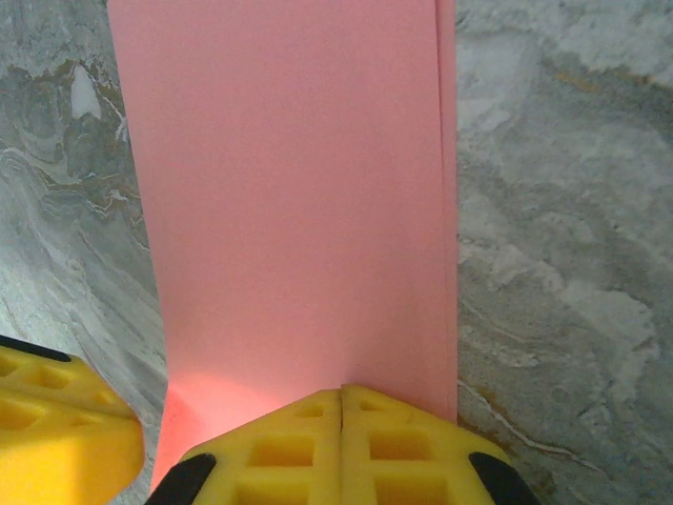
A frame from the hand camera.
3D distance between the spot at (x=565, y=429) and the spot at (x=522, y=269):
2.8 centimetres.
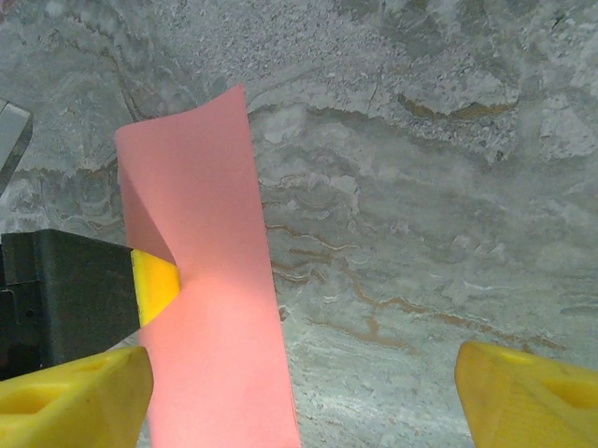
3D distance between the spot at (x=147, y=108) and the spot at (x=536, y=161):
21.3 centimetres.
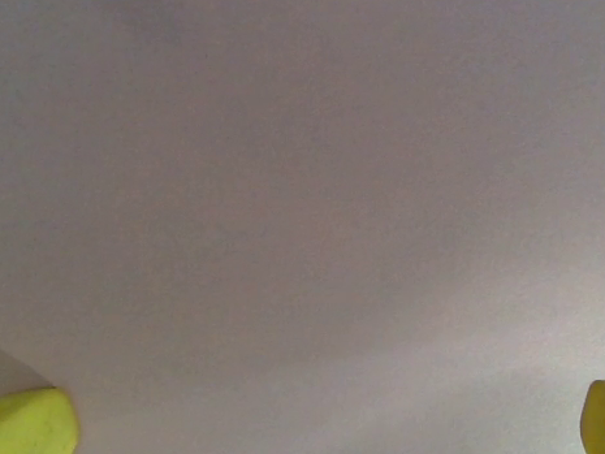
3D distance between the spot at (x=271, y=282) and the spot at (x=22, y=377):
4.7 centimetres.
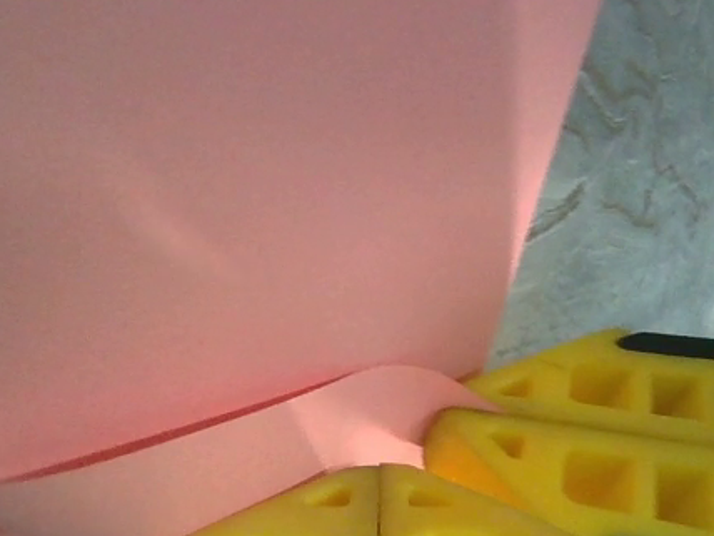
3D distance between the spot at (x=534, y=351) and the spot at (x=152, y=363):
9.9 centimetres.
